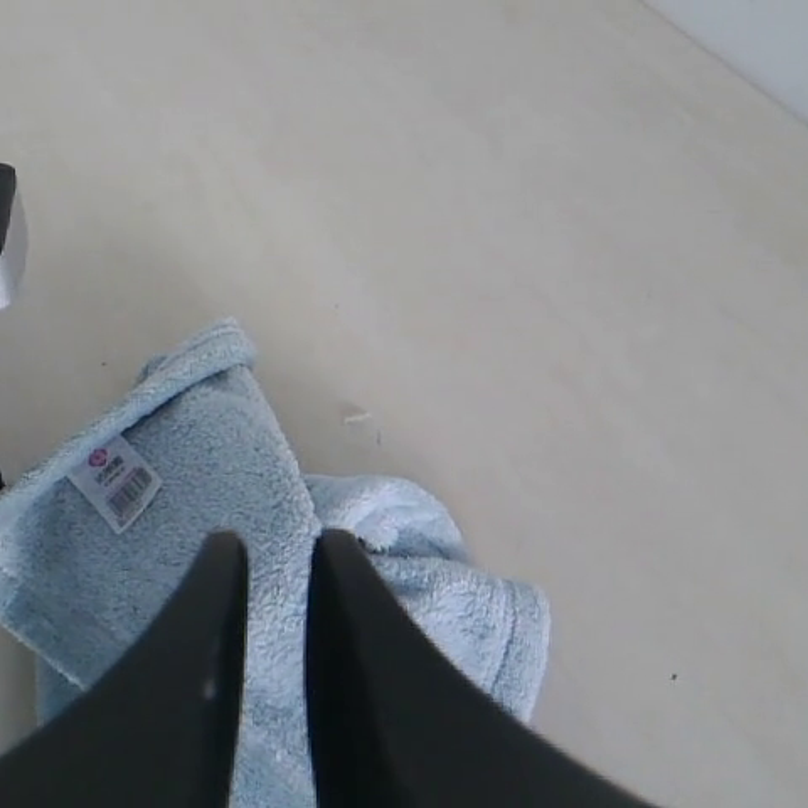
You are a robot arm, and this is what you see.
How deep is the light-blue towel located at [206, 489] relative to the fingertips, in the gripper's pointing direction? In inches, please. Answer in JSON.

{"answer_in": 8.2}

